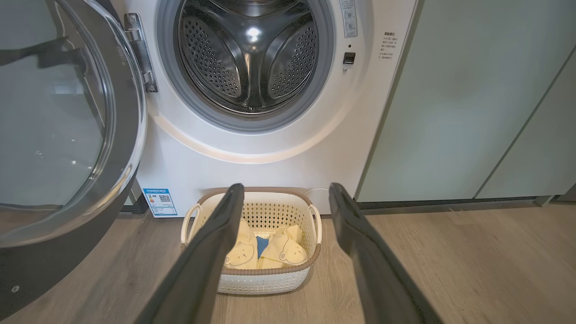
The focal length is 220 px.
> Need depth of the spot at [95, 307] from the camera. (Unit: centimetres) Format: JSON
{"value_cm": 49}
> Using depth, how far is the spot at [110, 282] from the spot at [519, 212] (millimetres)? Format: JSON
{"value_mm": 1382}
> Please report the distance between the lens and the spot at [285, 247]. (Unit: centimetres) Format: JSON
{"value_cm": 52}
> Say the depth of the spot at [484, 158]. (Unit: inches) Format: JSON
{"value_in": 25}
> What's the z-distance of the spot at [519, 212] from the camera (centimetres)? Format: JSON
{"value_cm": 82}
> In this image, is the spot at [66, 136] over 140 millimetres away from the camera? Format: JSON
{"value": true}
